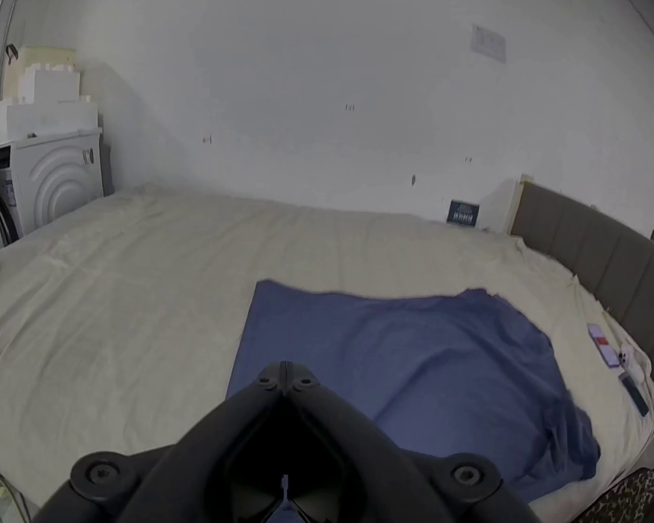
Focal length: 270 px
**Question:** how far away is point (470, 57) from point (204, 388)
[mm] Roughly is fine. Answer in JSON.
**Answer:** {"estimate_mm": 1526}

**Question:** In three-dimensional space, how far apart are point (498, 288) and point (313, 263) (mm)? Roughly is fine. Answer in JSON.
**Answer:** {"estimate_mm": 528}

**Question:** Between point (329, 161) and point (136, 299), what's the distance (mm)? Roughly is fine. Answer in JSON.
**Answer:** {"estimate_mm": 962}

